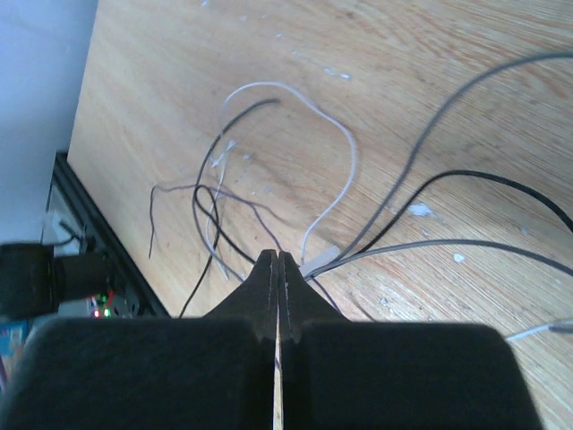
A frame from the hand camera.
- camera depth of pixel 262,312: 82 millimeters
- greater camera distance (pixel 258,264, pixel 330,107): pixel 330,107
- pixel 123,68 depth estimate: 476 millimeters
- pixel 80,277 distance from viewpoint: 449 millimeters
